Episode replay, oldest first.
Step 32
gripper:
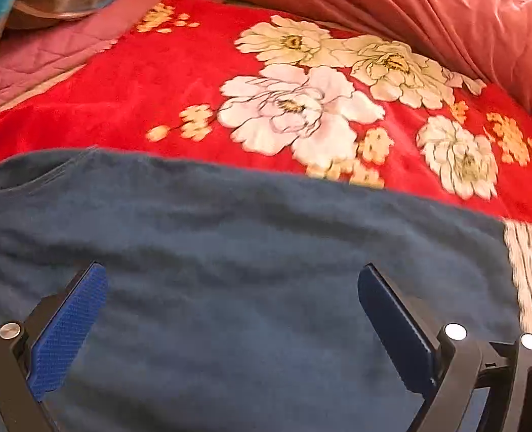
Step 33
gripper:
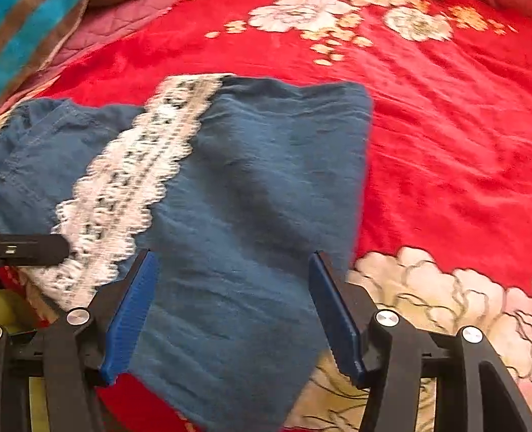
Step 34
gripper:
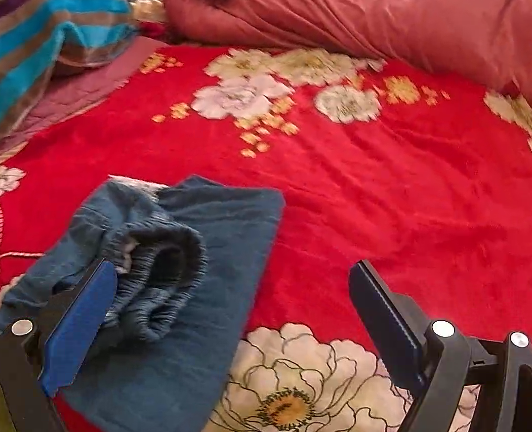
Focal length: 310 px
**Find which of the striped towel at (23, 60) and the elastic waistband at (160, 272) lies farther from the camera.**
the striped towel

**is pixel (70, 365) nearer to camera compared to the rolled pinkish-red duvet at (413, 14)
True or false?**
true

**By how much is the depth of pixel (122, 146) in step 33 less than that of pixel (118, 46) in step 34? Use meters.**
0.417 meters

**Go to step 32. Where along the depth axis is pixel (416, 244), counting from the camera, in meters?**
~0.196 meters

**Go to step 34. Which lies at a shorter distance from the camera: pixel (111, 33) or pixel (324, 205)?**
pixel (324, 205)

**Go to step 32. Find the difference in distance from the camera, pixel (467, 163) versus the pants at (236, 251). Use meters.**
~0.075 meters

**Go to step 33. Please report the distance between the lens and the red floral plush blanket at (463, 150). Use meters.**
~0.197 meters

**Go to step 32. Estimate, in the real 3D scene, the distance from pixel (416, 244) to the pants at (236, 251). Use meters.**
~0.121 meters

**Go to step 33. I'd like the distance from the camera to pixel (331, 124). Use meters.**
~0.200 meters

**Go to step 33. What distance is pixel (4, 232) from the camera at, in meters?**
~0.168 meters

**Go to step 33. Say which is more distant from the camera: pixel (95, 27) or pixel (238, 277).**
pixel (95, 27)

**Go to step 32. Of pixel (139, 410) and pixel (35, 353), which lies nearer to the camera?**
pixel (35, 353)

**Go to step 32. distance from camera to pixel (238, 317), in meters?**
~0.160 meters

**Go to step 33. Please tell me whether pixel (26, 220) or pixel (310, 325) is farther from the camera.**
pixel (26, 220)

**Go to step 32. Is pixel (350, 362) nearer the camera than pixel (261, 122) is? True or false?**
true

